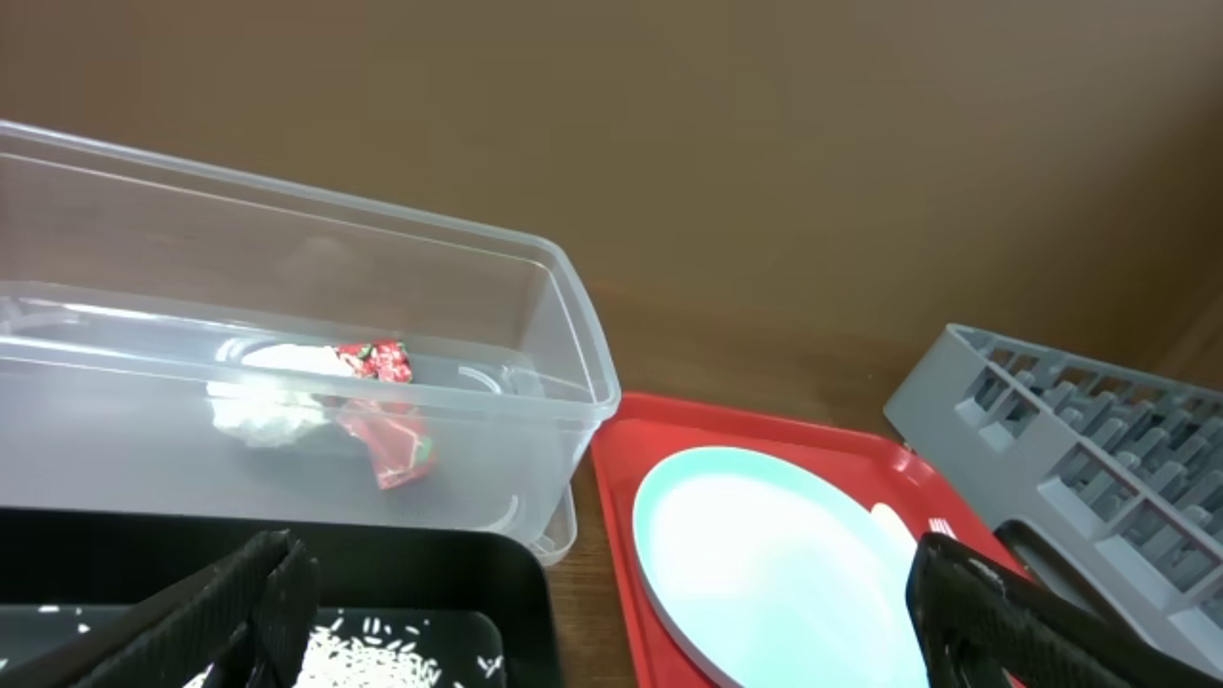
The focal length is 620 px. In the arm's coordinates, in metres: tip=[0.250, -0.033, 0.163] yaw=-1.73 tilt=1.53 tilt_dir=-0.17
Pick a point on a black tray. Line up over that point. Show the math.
Black tray: at (86, 560)
Going straight down, the gripper lands: below the image
Error right in the image ≈ -0.148 m
Error up in the image ≈ 0.088 m
Image right, in the arm's axes = (cos(yaw), sin(yaw)) = (cos(-1.73), sin(-1.73)) = (-0.159, -0.987)
Image up, in the arm's axes = (-sin(yaw), cos(yaw)) = (0.987, -0.159)
Move = error right × image right + error up × image up = -0.148 × (-0.159, -0.987) + 0.088 × (0.987, -0.159) = (0.110, 0.132) m
New position = tip + move = (0.250, -0.033) + (0.110, 0.132) = (0.360, 0.099) m
Distance to move = √(0.110² + 0.132²) = 0.172 m
Already lined up (within 0.02 m)? 0.172 ≥ 0.02, so no
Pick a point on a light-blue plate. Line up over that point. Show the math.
Light-blue plate: at (774, 570)
Going straight down, the gripper lands: below the image
Error right in the image ≈ 0.155 m
Error up in the image ≈ 0.184 m
Image right, in the arm's axes = (cos(yaw), sin(yaw)) = (cos(-1.73), sin(-1.73)) = (-0.159, -0.987)
Image up, in the arm's axes = (-sin(yaw), cos(yaw)) = (0.987, -0.159)
Move = error right × image right + error up × image up = 0.155 × (-0.159, -0.987) + 0.184 × (0.987, -0.159) = (0.157, -0.182) m
New position = tip + move = (0.250, -0.033) + (0.157, -0.182) = (0.407, -0.215) m
Distance to move = √(0.157² + (-0.182)²) = 0.240 m
Already lined up (within 0.02 m)? 0.240 ≥ 0.02, so no
